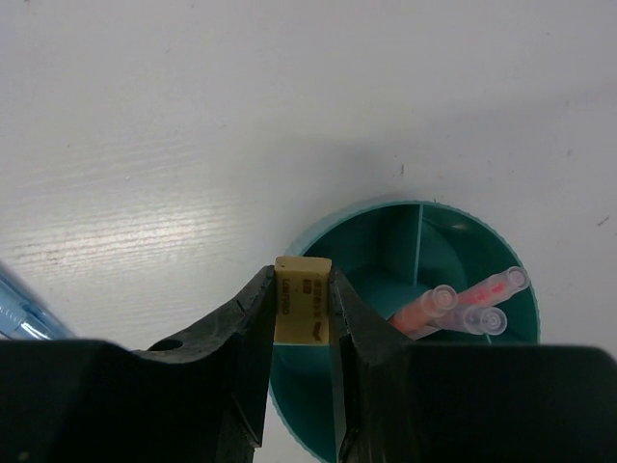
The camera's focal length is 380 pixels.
The distance from the camera to the spot at (376, 219) is 25.1 centimeters.
The spot at (123, 150) is at a depth of 25.8 centimeters.
In terms of distance to the camera, between the spot at (26, 275) and the spot at (513, 204) the larger belongs to the spot at (513, 204).
The camera is separated from the spot at (351, 106) by 27.7 centimeters.
The distance between the lens and the spot at (348, 161) is 27.9 centimeters.
The camera is separated from the spot at (511, 109) by 29.5 centimeters.
